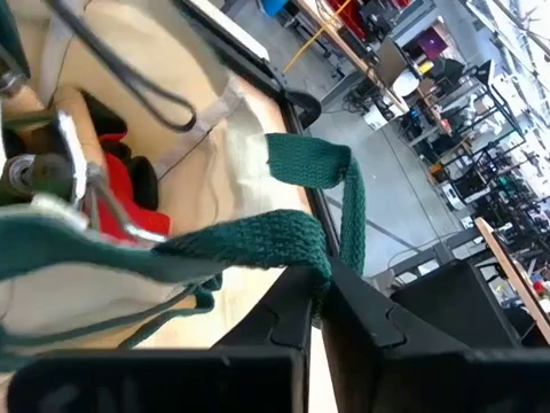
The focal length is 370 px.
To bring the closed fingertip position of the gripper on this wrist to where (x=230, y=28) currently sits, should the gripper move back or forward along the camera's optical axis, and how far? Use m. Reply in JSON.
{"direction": "forward", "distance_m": 0.525}

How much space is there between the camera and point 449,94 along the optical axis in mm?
5055

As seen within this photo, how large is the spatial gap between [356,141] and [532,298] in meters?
2.461

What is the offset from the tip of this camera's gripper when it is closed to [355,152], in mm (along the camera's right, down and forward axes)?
(836, -589, 3787)

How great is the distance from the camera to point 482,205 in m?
4.793

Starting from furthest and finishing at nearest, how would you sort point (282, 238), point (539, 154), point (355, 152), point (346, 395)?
point (539, 154)
point (355, 152)
point (282, 238)
point (346, 395)

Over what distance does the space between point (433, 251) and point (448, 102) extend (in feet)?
11.153

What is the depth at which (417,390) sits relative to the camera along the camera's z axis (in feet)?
0.148

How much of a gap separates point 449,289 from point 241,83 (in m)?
1.980

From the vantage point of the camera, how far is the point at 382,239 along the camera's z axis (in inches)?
123.66

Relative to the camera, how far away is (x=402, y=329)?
63 millimetres

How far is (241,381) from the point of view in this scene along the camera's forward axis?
0.035m

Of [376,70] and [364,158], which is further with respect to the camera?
[364,158]

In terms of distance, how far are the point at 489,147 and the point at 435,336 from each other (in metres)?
5.602

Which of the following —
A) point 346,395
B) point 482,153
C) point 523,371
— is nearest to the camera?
point 523,371

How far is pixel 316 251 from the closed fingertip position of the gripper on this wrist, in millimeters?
15

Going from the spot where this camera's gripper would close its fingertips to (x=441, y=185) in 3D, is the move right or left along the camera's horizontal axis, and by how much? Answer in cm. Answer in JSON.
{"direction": "right", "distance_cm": 234.1}

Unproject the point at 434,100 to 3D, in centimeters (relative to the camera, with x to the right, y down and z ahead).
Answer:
(222.7, -147.6, 515.3)

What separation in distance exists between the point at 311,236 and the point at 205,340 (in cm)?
20.8

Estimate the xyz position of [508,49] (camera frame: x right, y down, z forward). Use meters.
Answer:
(3.044, -2.042, 4.804)

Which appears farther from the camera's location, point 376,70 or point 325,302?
point 376,70

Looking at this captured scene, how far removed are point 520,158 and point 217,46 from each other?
204.02 inches

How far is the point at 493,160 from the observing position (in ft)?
15.825

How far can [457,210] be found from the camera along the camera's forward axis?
502.3 cm

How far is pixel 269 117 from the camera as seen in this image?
57.7cm

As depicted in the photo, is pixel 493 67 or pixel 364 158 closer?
pixel 364 158

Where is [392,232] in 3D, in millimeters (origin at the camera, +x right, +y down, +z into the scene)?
(1063, 233, 3355)
